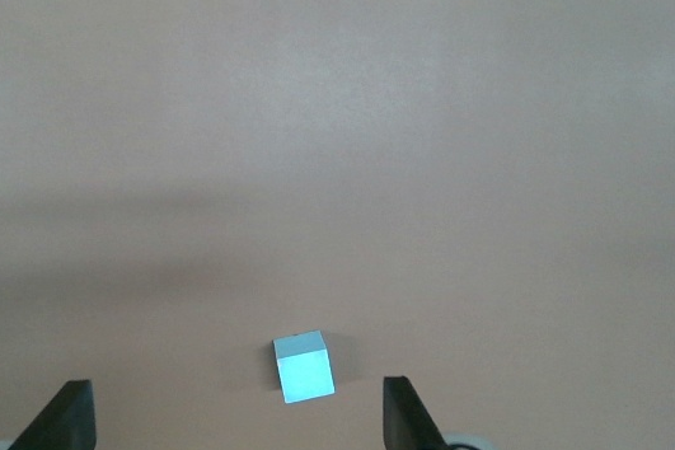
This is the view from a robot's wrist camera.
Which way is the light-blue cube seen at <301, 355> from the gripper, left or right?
Right

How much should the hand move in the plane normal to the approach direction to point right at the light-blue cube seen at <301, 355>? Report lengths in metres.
Right: 0.050 m, down: 0.170 m

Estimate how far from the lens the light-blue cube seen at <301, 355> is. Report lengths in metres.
0.592 m

